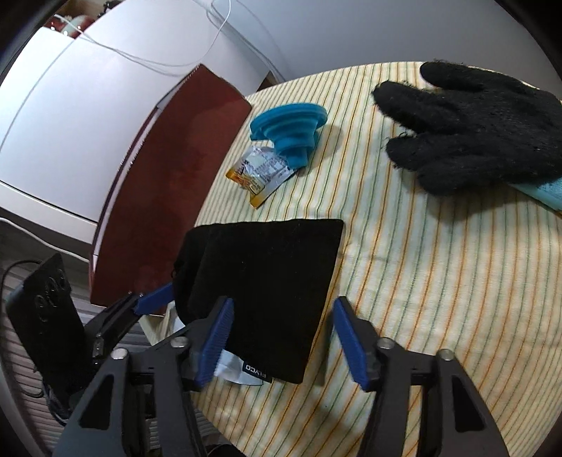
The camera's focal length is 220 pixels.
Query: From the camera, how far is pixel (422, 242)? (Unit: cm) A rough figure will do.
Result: Maybe 11 centimeters.
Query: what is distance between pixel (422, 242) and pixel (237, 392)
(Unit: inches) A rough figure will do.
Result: 7 inches
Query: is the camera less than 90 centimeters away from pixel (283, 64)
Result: Yes.
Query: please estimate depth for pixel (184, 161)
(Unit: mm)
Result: The depth is 215 millimeters.
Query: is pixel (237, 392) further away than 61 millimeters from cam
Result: Yes.
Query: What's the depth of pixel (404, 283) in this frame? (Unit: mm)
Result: 107 millimeters or so.
